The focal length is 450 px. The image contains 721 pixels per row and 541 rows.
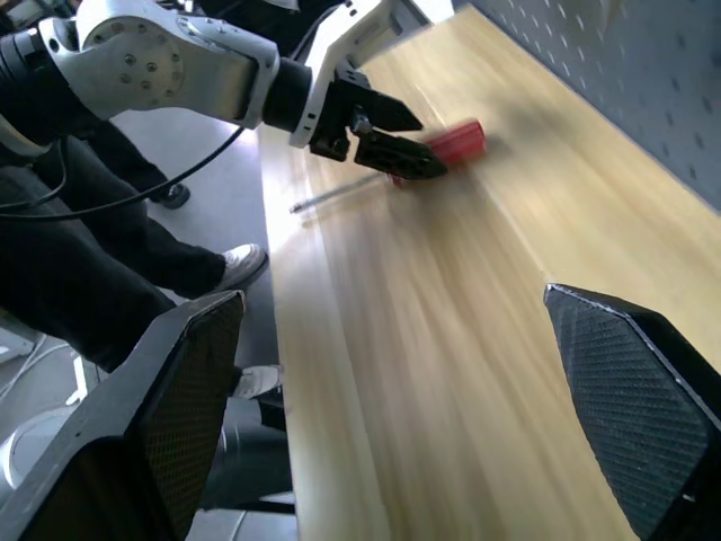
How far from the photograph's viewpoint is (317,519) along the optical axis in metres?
0.248

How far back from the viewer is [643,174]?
278 millimetres

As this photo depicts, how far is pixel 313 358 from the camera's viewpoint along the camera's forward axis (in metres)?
0.311

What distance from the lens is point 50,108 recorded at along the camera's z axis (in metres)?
0.271

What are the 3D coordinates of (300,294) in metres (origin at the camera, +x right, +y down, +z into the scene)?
(-0.043, 0.020, 0.351)

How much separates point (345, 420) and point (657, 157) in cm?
26.1

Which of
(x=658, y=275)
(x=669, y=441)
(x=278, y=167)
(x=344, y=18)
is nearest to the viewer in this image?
(x=669, y=441)

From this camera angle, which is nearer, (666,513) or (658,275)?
(666,513)

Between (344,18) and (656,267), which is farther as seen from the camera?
(344,18)

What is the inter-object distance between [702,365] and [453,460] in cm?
19.1

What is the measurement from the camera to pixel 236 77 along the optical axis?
0.291m

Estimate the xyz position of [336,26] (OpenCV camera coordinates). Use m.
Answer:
(-0.012, -0.163, 0.294)

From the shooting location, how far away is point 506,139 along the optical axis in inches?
13.72

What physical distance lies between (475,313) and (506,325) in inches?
0.80

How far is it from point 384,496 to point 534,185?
0.226m

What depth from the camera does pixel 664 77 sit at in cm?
24.5

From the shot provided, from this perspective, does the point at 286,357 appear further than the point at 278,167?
No

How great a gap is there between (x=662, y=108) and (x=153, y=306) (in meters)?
0.871

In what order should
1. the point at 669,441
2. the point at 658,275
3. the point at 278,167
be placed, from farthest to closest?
the point at 278,167 > the point at 658,275 > the point at 669,441

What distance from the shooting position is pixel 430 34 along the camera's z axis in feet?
1.628

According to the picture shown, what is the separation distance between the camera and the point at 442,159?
359 millimetres

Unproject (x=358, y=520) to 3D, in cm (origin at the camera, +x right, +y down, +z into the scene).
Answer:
(0.2, 13.6, 23.7)

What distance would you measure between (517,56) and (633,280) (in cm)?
25.6
